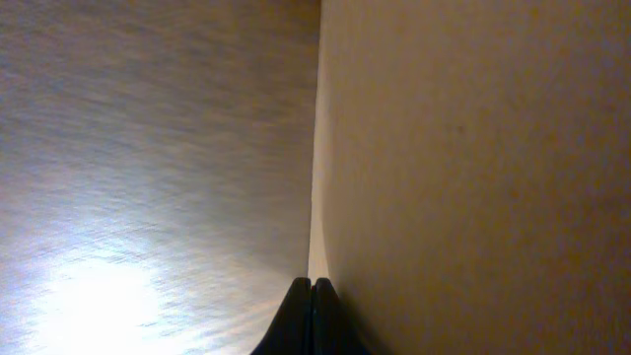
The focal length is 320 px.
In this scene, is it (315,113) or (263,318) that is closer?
(315,113)

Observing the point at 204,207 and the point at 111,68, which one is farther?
the point at 204,207

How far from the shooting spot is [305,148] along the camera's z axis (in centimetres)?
11.7

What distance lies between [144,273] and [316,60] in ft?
0.344

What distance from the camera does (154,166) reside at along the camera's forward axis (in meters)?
0.108

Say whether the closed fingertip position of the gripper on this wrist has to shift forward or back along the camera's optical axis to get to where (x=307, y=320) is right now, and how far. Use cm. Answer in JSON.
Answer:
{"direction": "back", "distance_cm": 2.7}

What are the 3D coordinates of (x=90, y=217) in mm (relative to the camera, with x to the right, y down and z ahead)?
(-80, 14, 111)

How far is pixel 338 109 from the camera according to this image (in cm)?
10.2

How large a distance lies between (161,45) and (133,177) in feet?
0.146

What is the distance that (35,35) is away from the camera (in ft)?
0.282

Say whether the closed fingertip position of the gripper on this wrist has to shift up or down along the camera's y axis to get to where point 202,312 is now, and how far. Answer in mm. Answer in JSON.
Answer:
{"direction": "down", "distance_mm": 26}

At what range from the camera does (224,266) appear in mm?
133

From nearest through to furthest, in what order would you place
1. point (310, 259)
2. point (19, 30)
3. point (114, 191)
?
point (19, 30), point (114, 191), point (310, 259)

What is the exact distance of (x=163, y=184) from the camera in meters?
0.112

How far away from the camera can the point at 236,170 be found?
0.378 ft

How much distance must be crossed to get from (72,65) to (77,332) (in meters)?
0.109

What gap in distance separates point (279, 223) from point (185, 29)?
0.075 metres

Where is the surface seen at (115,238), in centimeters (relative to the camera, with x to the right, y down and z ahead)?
(-7.4, 2.2, 11.7)

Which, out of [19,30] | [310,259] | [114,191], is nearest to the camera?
[19,30]

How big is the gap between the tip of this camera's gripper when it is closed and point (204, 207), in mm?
53

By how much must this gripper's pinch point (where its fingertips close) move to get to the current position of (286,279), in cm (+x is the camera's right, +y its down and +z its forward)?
(-1.3, 1.2, 4.8)

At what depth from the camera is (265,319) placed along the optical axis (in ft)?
0.497

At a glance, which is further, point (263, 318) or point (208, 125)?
point (263, 318)

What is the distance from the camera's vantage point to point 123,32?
0.295 feet

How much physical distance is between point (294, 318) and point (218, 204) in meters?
0.064

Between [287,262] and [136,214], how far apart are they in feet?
0.205

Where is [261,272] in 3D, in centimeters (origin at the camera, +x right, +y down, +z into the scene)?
(-2.4, 4.1, 13.9)
